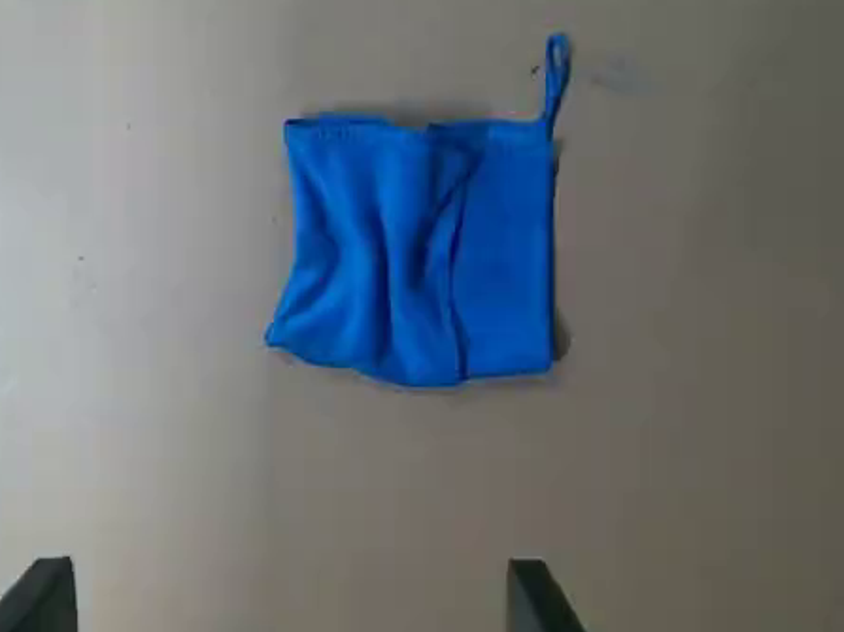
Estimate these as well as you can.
Question: At what distance from the camera does the dishcloth appear? No need to be exact. Reply in plain English.
Answer: The distance between the lens and the dishcloth is 40 cm.

Question: lateral offset of the dishcloth from the gripper fingers? No need to be exact. Reply in plain English.
Answer: The TCP must translate sideways to align with the dishcloth, by 5 cm to the right.

Question: Up or down, and how much, to bring the fingers in line with the dishcloth in the wrist camera picture? No need to be exact. Reply in plain English.
Answer: On the wrist cam picture, the dishcloth is away from where the fingers aim, vertically, by 6 cm up.

